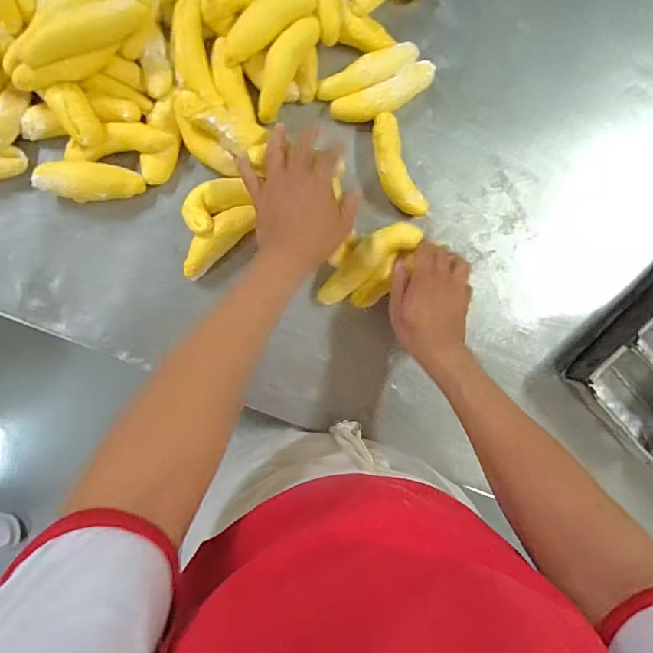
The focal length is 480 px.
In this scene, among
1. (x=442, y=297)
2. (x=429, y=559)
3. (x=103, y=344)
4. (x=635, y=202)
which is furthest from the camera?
(x=635, y=202)

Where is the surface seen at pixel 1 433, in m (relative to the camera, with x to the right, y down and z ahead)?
(-0.919, 0.305, 1.350)

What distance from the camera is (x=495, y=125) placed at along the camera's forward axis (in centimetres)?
61.5

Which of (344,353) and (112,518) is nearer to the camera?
(112,518)

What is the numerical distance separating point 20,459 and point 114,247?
113.4cm

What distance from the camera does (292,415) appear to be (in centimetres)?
58.5

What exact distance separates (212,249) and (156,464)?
275 millimetres

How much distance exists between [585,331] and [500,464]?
0.290 m

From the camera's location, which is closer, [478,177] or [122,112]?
[122,112]

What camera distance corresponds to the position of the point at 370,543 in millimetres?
284

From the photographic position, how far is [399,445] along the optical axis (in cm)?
60.5

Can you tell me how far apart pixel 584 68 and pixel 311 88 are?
34.9cm

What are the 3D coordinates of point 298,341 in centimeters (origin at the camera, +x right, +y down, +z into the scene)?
(-3.4, 1.9, 58.1)

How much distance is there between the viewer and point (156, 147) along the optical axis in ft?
1.758

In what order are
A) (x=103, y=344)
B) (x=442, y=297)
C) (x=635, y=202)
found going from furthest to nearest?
1. (x=635, y=202)
2. (x=103, y=344)
3. (x=442, y=297)

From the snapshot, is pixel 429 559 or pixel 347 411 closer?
pixel 429 559

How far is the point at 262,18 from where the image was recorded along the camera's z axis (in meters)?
0.529

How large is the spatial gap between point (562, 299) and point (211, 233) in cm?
43.9

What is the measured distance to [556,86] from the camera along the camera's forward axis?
61.6cm

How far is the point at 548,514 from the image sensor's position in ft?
1.208

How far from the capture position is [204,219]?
52.2cm

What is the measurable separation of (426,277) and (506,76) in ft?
0.985

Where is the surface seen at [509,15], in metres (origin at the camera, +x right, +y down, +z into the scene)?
(0.224, -0.380, 0.600)
